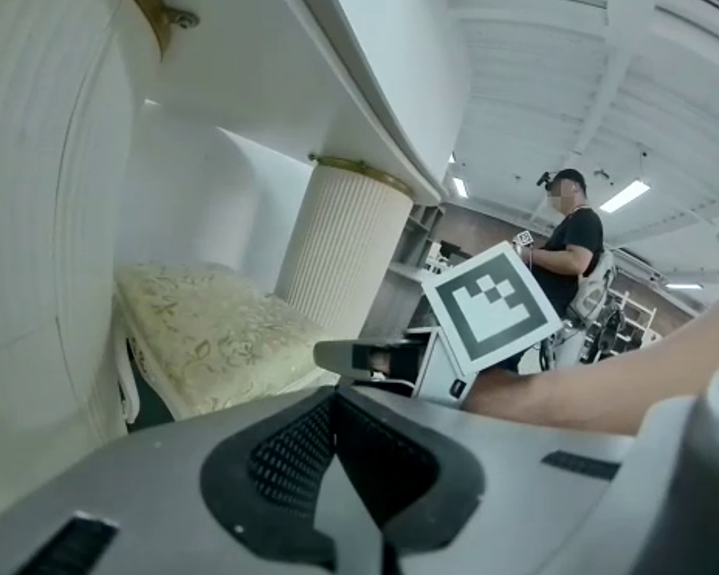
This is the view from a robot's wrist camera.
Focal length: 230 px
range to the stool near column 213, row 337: 0.244 m.
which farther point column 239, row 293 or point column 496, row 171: Point column 496, row 171.
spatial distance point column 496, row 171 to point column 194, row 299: 4.585 m.
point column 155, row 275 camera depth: 0.287 m.
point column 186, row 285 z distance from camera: 0.300 m.
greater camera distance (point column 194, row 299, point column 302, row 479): Point column 194, row 299.
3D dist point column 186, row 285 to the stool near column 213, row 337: 0.120 m.
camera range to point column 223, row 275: 0.381 m.
